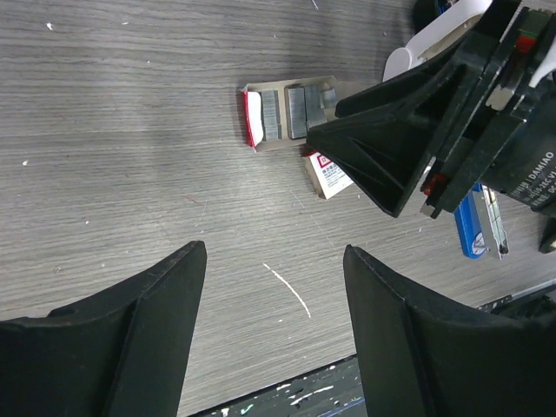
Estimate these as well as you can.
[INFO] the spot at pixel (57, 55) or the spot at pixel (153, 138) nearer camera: the spot at pixel (57, 55)
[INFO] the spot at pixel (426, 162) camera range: 16.7cm
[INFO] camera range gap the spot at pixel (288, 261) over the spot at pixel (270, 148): 3.7cm
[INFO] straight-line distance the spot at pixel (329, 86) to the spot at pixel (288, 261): 14.1cm
